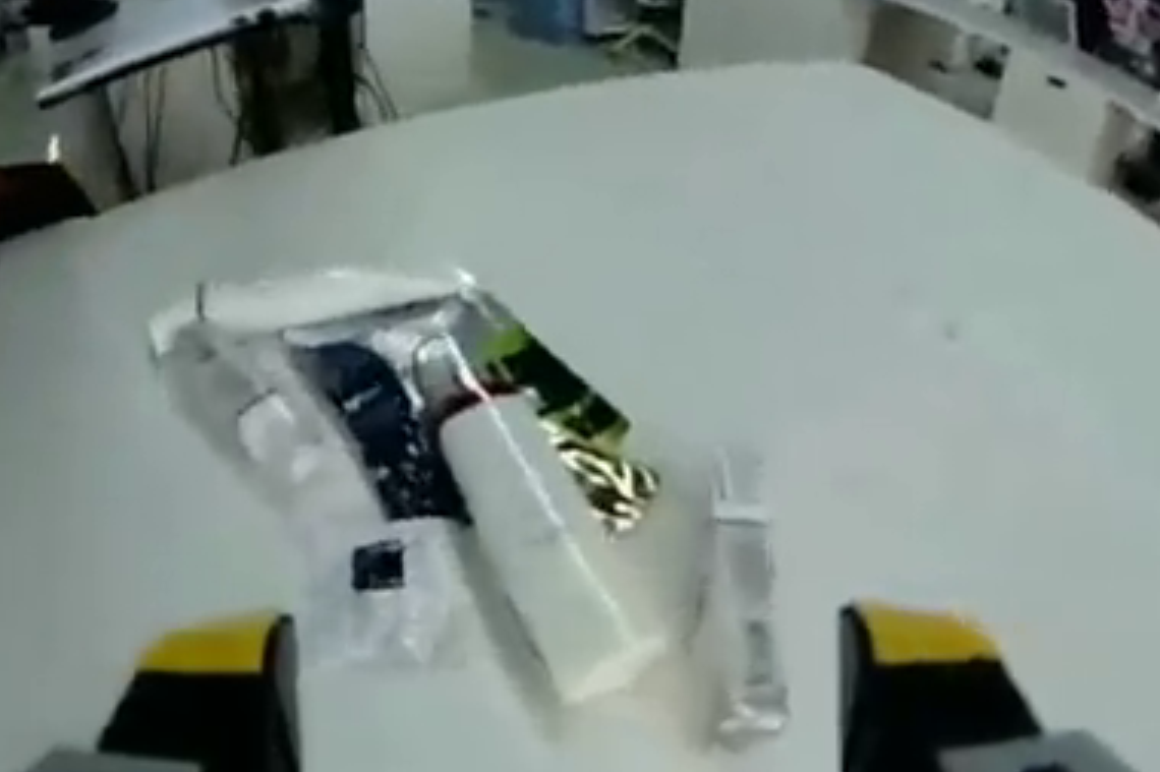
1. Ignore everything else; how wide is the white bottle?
1.6 in
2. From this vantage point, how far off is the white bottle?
7.3 in
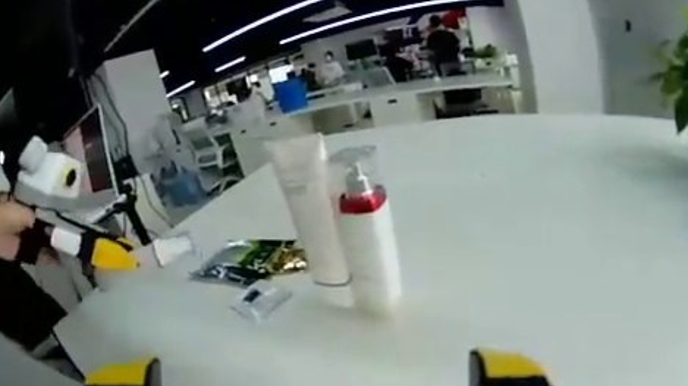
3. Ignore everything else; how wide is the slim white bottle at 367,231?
1.9 in
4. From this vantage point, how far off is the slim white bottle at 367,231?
10.2 in
